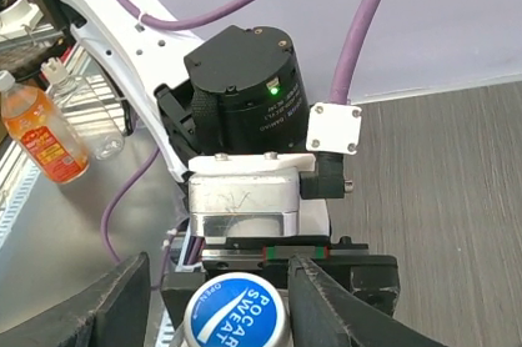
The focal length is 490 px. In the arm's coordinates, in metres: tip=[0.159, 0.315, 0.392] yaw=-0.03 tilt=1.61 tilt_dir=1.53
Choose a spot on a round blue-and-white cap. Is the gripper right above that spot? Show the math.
Round blue-and-white cap: pixel (236, 315)
Spot straight below the gripper: below the image
Offset right in the image ≈ 0.007 m
Offset up in the image ≈ -0.019 m (measured parallel to the ground, though from here the point appears above the landing spot)
Image right, in the arm's axes = (cos(yaw), sin(yaw)) = (cos(-0.03), sin(-0.03)) = (1.000, -0.030)
Image up, in the arm's axes = (-sin(yaw), cos(yaw)) = (0.030, 1.000)
Move = offset right · image right + offset up · image up = 0.007 · (1.000, -0.030) + (-0.019) · (0.030, 1.000) = (0.006, -0.019) m
Target = tip + move = (0.159, 0.315) + (0.006, -0.019) = (0.165, 0.296) m
Length of the move = √(0.006² + (-0.019)²) = 0.01992 m
Lined up (within 0.02 m)? 0.01992 < 0.02, so yes
